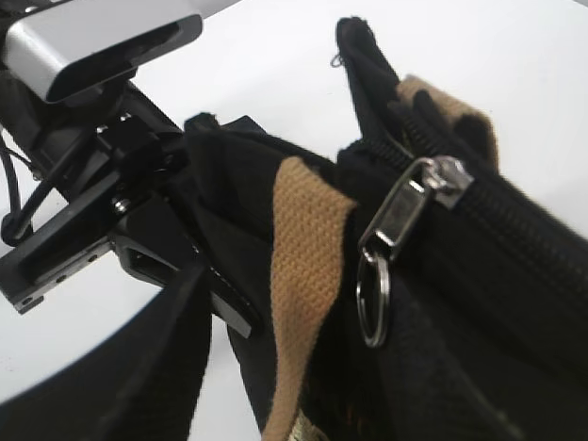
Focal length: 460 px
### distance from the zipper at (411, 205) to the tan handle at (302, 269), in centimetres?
4.0 cm

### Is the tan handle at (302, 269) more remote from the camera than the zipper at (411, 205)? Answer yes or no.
yes

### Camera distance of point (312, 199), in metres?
0.124 m

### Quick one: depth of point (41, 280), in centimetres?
22.7 cm

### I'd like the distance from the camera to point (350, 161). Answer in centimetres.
12.3 cm

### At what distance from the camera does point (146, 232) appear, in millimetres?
227 mm

